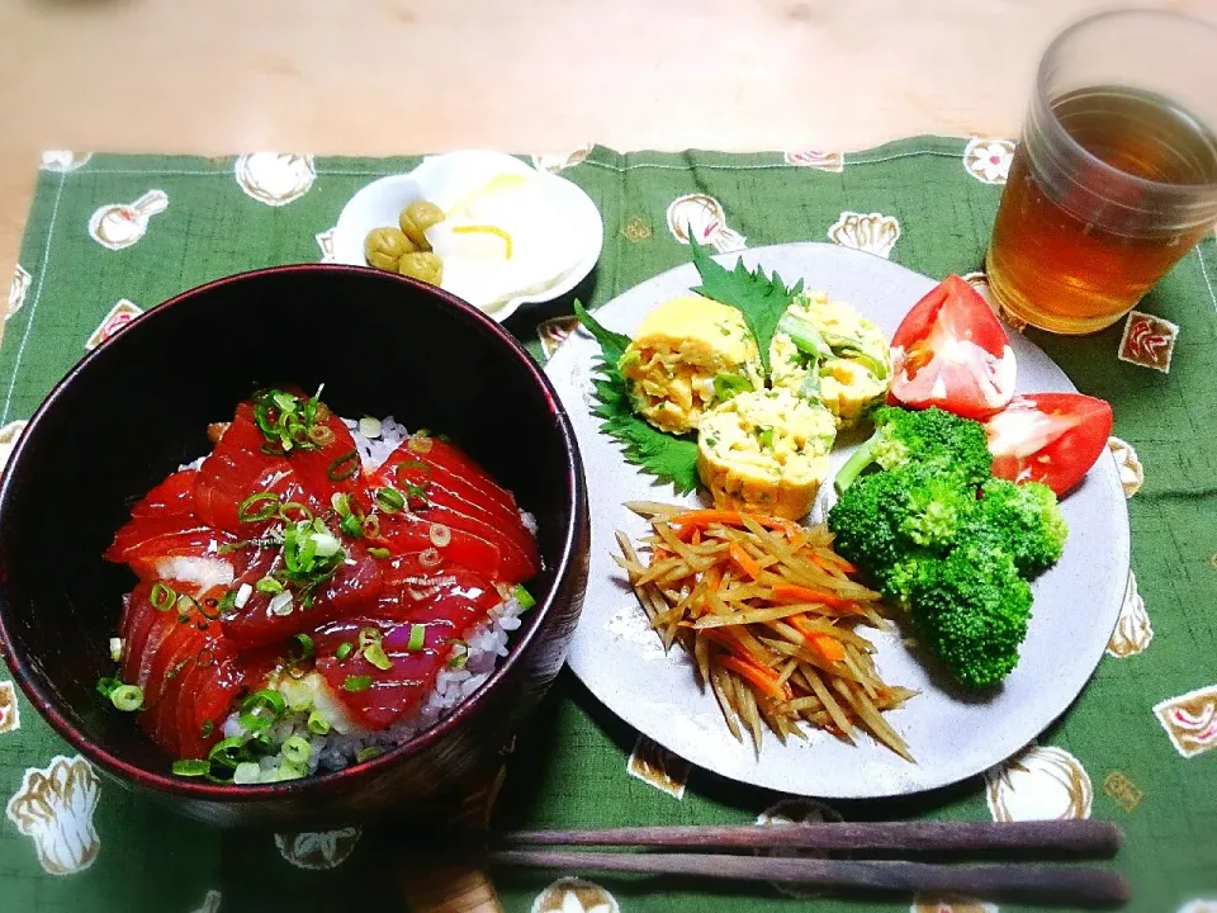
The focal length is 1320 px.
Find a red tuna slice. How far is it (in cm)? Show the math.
Position in the image: (405, 671)
Edges: (331, 687), (477, 619)
Size in pixels = √((477 - 331)² + (687 - 619)²) = 161 px
True size ≈ 4.8 cm
Depth = focal length × true size / size in pixels = 1320 × 4.8 / 161 = 39.4 cm
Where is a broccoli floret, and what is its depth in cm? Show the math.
Position in the image: (922, 445)
Edges: (853, 453), (986, 443)
Size in pixels = √((986 - 853)² + (453 - 443)²) = 133 px
True size ≈ 5.1 cm
Depth = focal length × true size / size in pixels = 1320 × 5.1 / 133 = 50.6 cm
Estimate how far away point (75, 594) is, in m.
0.418
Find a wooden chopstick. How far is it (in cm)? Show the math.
Position in the image: (852, 836)
Edges: (497, 841), (1121, 836)
Size in pixels = √((1121 - 497)² + (841 - 836)²) = 624 px
True size ≈ 21.0 cm
Depth = focal length × true size / size in pixels = 1320 × 21.0 / 624 = 44.4 cm
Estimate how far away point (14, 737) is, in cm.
47.5
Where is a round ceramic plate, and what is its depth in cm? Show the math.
Position in the image: (927, 715)
Edges: (552, 375), (1069, 700)
Size in pixels = √((1069 - 552)² + (700 - 375)²) = 611 px
True size ≈ 21.8 cm
Depth = focal length × true size / size in pixels = 1320 × 21.8 / 611 = 47.1 cm
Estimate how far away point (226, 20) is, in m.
0.676
